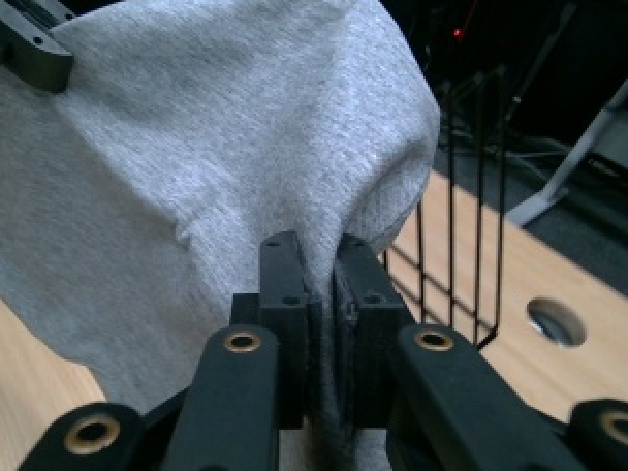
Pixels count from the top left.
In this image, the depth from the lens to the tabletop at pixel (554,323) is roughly 41 centimeters.
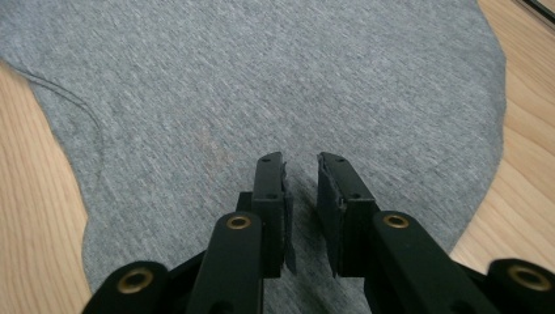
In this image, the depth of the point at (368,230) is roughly 7 centimeters.
